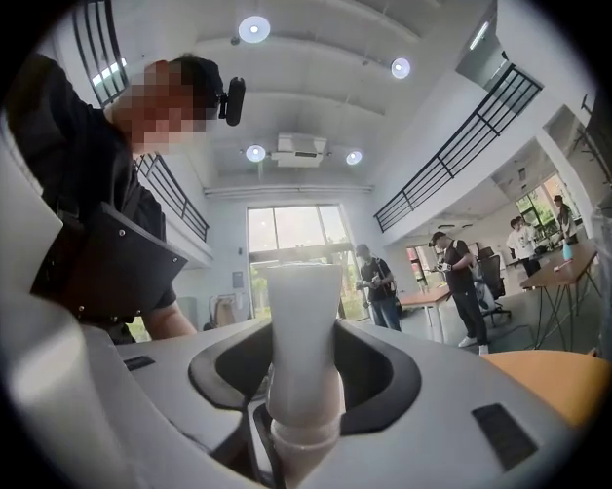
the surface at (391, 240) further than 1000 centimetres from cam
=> No.
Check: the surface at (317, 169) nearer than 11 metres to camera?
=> Yes.
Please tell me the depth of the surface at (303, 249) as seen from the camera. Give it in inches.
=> Estimated at 240.0 inches.
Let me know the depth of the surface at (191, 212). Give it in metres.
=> Around 3.925 metres.
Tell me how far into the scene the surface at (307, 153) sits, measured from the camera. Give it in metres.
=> It's 4.622 metres away.
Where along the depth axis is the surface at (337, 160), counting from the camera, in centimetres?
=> 629.3 centimetres.
